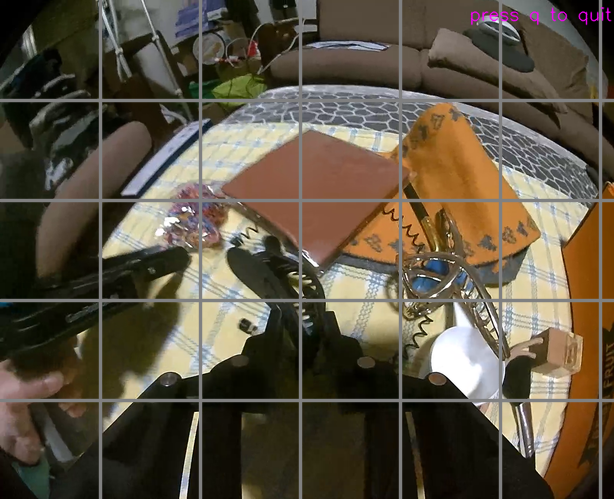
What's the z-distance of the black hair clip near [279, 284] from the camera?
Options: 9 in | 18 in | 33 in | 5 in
5 in
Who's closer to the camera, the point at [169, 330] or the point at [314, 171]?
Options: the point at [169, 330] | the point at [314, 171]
the point at [169, 330]
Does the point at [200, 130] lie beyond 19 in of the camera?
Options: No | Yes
Yes
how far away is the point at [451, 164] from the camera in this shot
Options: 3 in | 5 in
5 in
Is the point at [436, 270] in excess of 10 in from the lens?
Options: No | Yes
No
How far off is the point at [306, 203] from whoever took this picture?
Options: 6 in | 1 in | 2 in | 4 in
6 in
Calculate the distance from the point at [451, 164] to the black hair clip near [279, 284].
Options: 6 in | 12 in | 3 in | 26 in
6 in
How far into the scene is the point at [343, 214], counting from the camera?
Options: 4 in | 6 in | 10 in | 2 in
6 in
